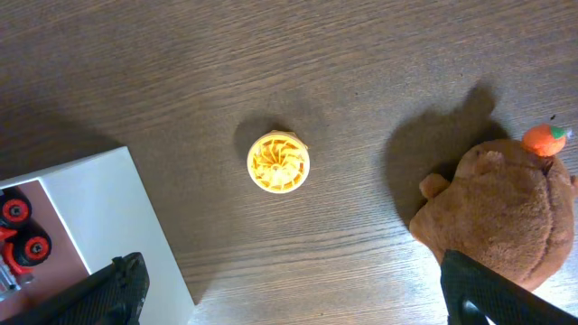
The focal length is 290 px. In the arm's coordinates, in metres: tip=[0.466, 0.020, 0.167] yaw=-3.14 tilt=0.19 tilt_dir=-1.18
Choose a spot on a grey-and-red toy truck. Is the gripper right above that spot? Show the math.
Grey-and-red toy truck: pixel (27, 247)
Going straight down, the gripper lands at: (300, 158)
Error right in the picture ≈ -0.267 m
Error up in the picture ≈ -0.098 m
Picture right, in the arm's axes = (cos(yaw), sin(yaw)) = (cos(-3.14), sin(-3.14)) = (-1.000, -0.002)
Picture up, in the arm's axes = (-sin(yaw), cos(yaw)) = (0.002, -1.000)
Move = error right · picture right + error up · picture up = -0.267 · (-1.000, -0.002) + (-0.098) · (0.002, -1.000) = (0.267, 0.099) m
New position = tip + move = (0.466, 0.020) + (0.267, 0.099) = (0.733, 0.119) m
Distance to move = √(0.267² + 0.099²) = 0.285 m
Lined up (within 0.02 m)? 0.285 ≥ 0.02, so no
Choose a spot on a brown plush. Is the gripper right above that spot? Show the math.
Brown plush: pixel (497, 216)
Going straight down, the gripper lands at: (300, 158)
Error right in the picture ≈ 0.131 m
Error up in the picture ≈ -0.024 m
Picture right, in the arm's axes = (cos(yaw), sin(yaw)) = (cos(-3.14), sin(-3.14)) = (-1.000, -0.002)
Picture up, in the arm's axes = (-sin(yaw), cos(yaw)) = (0.002, -1.000)
Move = error right · picture right + error up · picture up = 0.131 · (-1.000, -0.002) + (-0.024) · (0.002, -1.000) = (-0.131, 0.024) m
New position = tip + move = (0.466, 0.020) + (-0.131, 0.024) = (0.335, 0.044) m
Distance to move = √((-0.131)² + 0.024²) = 0.133 m
Lined up (within 0.02 m)? 0.133 ≥ 0.02, so no
